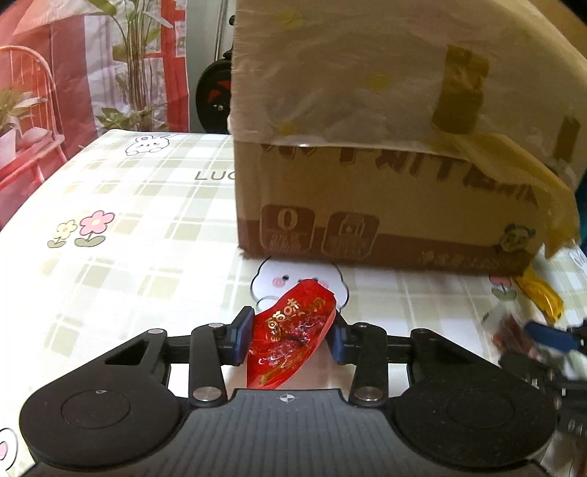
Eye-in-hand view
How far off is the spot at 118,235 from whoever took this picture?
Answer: 0.233 metres
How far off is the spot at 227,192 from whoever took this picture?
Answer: 0.294 metres
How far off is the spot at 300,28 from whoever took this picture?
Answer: 0.103 metres
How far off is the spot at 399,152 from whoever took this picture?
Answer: 0.151 metres
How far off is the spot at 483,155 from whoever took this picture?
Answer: 0.139 metres
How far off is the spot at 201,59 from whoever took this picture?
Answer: 1.159 metres
